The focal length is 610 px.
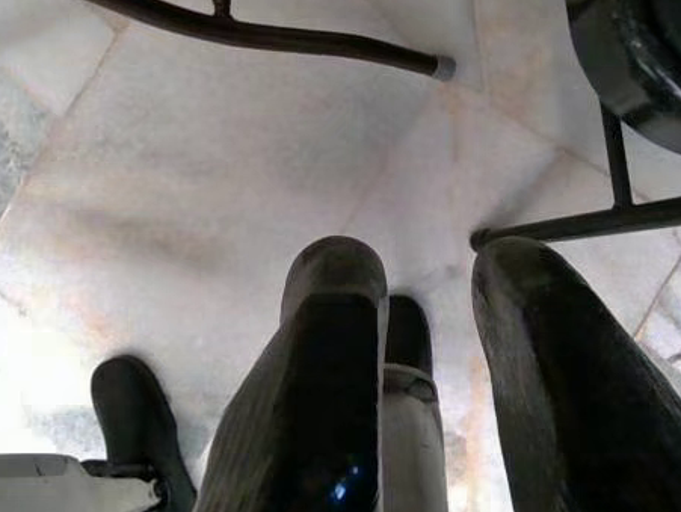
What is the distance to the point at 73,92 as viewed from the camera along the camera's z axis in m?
0.670

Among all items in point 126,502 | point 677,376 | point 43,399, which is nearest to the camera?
point 126,502

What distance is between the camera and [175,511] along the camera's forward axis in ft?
2.062

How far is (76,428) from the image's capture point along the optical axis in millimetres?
681

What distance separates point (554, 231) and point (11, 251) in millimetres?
564

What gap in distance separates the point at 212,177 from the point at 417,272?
0.238 m

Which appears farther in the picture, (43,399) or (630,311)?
(43,399)

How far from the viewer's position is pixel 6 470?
0.403 metres

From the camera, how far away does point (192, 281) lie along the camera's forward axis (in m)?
0.659

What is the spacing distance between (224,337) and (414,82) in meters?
0.333

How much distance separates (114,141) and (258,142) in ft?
0.512

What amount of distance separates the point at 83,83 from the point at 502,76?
444 mm

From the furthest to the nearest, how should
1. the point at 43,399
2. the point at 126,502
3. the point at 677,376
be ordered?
the point at 43,399, the point at 677,376, the point at 126,502

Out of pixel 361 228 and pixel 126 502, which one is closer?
pixel 126 502

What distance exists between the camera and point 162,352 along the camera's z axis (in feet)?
2.183

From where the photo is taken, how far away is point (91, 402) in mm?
677

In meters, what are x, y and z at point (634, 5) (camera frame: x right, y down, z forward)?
(0.109, -0.093, 0.212)

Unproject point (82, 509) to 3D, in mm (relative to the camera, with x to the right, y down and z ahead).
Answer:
(-189, 187, 476)

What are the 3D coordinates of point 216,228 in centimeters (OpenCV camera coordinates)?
(-12.9, -2.9, 65.4)

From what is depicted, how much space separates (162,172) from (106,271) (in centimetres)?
12.0

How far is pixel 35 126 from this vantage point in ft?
2.221

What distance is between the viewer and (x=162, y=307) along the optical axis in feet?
2.177

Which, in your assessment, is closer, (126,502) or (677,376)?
(126,502)
